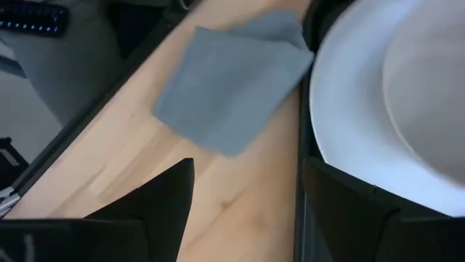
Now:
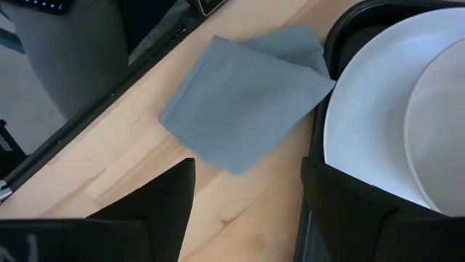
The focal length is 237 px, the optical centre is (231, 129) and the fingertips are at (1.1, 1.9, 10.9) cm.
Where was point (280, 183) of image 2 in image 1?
[274, 161]
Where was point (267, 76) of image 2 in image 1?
[249, 57]
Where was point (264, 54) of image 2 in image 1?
[245, 38]
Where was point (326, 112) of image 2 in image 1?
[310, 91]
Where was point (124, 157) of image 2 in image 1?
[123, 152]
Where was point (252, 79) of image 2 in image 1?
[235, 62]
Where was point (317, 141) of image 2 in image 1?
[305, 123]
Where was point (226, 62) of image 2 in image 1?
[210, 50]
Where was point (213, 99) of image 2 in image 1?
[201, 86]
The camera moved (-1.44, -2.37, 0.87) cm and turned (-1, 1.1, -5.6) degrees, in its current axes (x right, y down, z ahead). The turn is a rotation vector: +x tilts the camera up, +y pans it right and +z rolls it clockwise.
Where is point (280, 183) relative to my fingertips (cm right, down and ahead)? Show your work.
Same point in image 1: (274, 161)
Lens distortion: small
Without the rotation = (274, 161) rotated by (1, -1.1, 5.6) degrees = (266, 161)
Disparity in y = 161 - 183 = -22 px
Pixels from centre = 161 - 129 = 32 px
Depth = (focal length * move down - pixels from centre * move ahead) / disparity = (237 * (-2.37) - 32 * 0.87) / (-22) = (-561.69 - 27.84) / (-22) = -589.53 / (-22) = 26.8 cm
Right of the camera = (x - centre x) * depth / focal length = (280 - 231) * 26.8 / 237 = 5.5 cm
Down from the camera = (y - centre y) * depth / focal length = (183 - 129) * 26.8 / 237 = 6.1 cm
Offset = (right, down, depth) - fingertips = (5.5, 6.1, 26.8) - (1.1, 1.9, 10.9) = (4.4, 4.2, 15.9) cm
If I closed now, would that point be between the fingertips? no
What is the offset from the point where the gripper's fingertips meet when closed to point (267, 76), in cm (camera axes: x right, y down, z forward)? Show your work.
Same point in image 1: (249, 57)
Lens distortion: small
Without the rotation = (249, 57) rotated by (1, -1.1, 5.6) degrees = (252, 54)
Disparity in y = 54 - 76 = -22 px
Pixels from centre = 54 - 129 = -75 px
Depth = (focal length * move down - pixels from centre * move ahead) / disparity = (237 * (-2.37) - (-75) * 0.87) / (-22) = (-561.69 - (-65.25)) / (-22) = -496.44 / (-22) = 22.6 cm
Right of the camera = (x - centre x) * depth / focal length = (267 - 231) * 22.6 / 237 = 3.4 cm
Down from the camera = (y - centre y) * depth / focal length = (76 - 129) * 22.6 / 237 = -5.1 cm
Offset = (right, down, depth) - fingertips = (3.4, -5.1, 22.6) - (1.1, 1.9, 10.9) = (2.3, -7.0, 11.7) cm
If I closed now, would that point be between the fingertips? no
